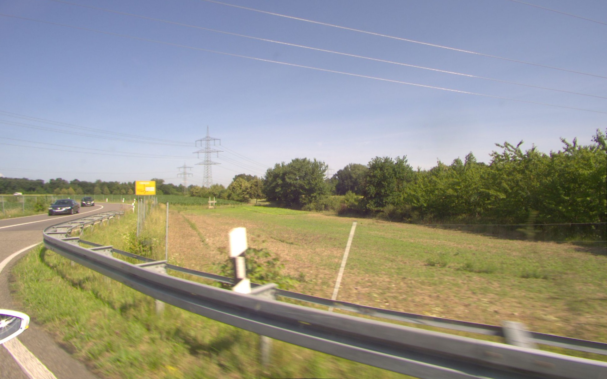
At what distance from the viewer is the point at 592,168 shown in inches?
615

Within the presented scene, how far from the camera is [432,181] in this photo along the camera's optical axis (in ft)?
99.1

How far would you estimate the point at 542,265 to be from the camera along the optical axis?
10867mm

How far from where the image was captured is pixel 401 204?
32180 millimetres

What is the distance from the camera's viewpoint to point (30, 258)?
756 cm

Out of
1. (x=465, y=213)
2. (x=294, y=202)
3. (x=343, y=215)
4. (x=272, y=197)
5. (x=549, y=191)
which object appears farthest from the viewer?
(x=272, y=197)

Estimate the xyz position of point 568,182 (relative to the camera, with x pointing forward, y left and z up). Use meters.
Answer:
(17.05, -14.53, 0.66)

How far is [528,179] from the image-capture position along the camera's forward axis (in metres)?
21.4

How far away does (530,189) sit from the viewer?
19804 mm

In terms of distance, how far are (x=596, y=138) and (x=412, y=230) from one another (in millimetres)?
10985

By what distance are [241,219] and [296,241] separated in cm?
2058

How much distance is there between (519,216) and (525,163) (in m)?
4.56

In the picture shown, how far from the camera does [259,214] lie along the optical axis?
1782 inches

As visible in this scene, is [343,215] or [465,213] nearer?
[465,213]

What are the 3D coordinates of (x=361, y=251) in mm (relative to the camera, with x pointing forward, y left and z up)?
(13530, -2529, -2379)

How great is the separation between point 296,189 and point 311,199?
422 centimetres

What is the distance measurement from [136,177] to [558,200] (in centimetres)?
6369

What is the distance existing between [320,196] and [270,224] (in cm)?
2421

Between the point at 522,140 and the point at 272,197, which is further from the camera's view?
the point at 272,197

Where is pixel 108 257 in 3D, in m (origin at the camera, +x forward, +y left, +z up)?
(5.33, 3.35, -1.03)

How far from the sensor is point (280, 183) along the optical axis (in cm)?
5835

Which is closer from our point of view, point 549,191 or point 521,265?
point 521,265

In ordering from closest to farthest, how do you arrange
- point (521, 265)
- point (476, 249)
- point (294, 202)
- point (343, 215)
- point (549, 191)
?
point (521, 265) < point (476, 249) < point (549, 191) < point (343, 215) < point (294, 202)
